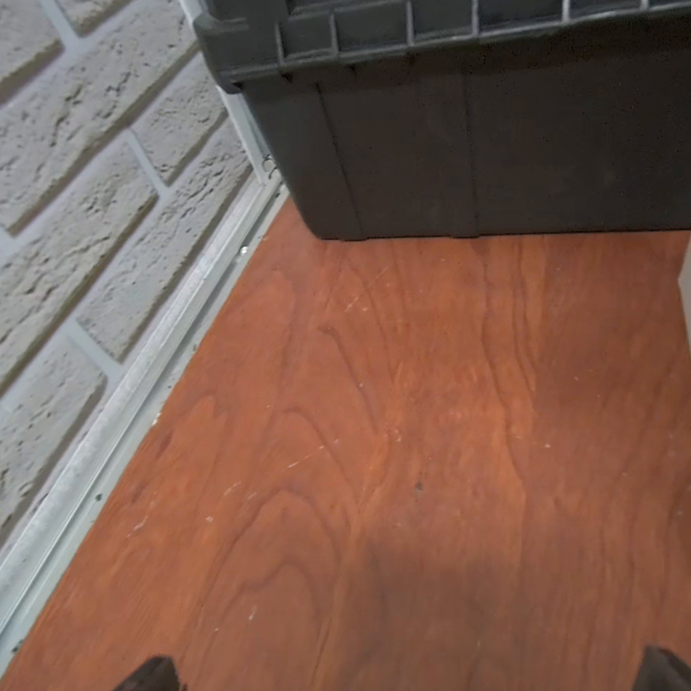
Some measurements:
- Camera-to-black-and-grey toolbox @ [480, 107] range?
- 21.1 cm
- Shift the hand to face the black-and-grey toolbox @ [480, 107]: how much over and up or down?
- Right 2.9 cm; up 9.8 cm
